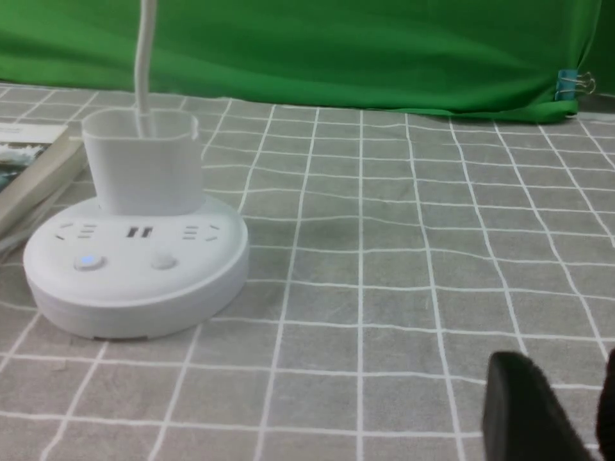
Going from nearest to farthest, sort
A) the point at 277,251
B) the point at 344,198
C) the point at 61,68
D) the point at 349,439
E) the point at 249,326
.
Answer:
the point at 349,439 < the point at 249,326 < the point at 277,251 < the point at 344,198 < the point at 61,68

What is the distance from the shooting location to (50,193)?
0.46 m

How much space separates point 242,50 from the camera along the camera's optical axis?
2.208ft

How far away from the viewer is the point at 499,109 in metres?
0.64

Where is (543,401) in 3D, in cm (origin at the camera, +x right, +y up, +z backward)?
(3.9, -2.8, -9.3)

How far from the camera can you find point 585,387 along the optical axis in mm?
313

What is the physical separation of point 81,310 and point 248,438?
0.12 m

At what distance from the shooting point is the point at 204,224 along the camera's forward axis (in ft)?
1.27

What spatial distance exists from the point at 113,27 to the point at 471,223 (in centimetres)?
50.4

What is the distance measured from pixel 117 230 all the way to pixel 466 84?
1.412 ft

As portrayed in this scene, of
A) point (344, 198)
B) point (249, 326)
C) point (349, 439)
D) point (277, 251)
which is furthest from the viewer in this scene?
point (344, 198)

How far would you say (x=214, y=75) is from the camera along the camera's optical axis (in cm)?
68.1

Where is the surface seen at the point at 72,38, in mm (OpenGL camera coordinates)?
(-282, 231, -723)

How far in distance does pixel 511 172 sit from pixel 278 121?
23.8 cm

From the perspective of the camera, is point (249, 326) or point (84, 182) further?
point (84, 182)

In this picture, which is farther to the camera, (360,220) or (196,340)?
(360,220)

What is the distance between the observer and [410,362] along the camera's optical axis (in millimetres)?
325

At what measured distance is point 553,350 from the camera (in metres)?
0.34

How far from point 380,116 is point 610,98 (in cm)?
30.6

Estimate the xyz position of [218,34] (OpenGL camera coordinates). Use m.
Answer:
(-0.100, 0.221, -0.668)

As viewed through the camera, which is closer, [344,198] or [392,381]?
[392,381]

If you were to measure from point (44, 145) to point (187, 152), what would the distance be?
14.4cm

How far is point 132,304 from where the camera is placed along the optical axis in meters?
0.33
